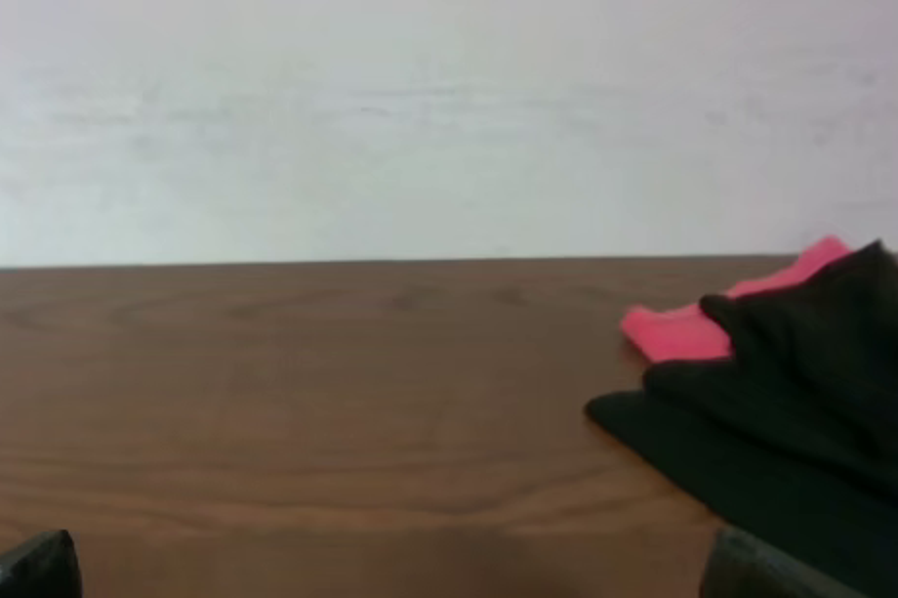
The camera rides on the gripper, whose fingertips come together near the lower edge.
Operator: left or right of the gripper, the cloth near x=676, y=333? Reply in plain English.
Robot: With respect to the fingers, the cloth near x=676, y=333 is located on the right.
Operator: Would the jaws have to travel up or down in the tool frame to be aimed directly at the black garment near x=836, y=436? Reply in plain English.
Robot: For pointing at the black garment near x=836, y=436, the required vertical shift in the gripper's frame is down.
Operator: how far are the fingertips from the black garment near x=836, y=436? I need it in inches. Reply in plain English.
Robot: Measured from the fingertips, the black garment near x=836, y=436 is 14.7 inches away.
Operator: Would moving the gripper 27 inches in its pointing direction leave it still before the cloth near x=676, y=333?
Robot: no
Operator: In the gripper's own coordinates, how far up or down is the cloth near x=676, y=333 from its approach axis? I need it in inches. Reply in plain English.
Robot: The gripper's vertical error to the cloth near x=676, y=333, expressed in its own frame, is 4.4 inches down.
